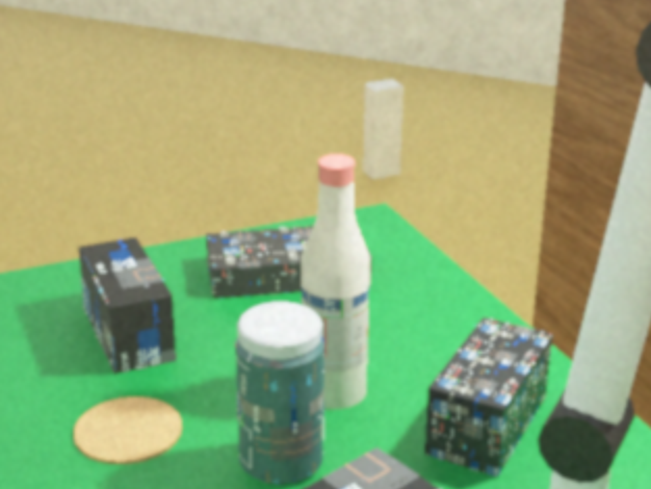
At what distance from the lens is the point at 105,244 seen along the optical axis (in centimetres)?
115.9

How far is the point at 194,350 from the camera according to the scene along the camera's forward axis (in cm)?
111.7

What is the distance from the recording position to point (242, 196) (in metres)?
2.94

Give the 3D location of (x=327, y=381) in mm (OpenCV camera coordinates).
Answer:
(2, 123, 1018)

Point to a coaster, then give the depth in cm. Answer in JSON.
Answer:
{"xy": [127, 431], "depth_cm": 99.0}

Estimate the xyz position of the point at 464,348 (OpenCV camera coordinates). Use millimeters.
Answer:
(122, 91, 994)

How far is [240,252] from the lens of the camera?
1226mm

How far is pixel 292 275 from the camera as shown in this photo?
1213 mm

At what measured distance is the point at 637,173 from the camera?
0.68 metres

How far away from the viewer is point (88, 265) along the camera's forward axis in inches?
44.02

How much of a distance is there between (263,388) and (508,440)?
21.8 centimetres

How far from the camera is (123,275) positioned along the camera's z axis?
1099 millimetres

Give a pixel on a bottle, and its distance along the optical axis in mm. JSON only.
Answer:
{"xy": [337, 284], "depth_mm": 972}
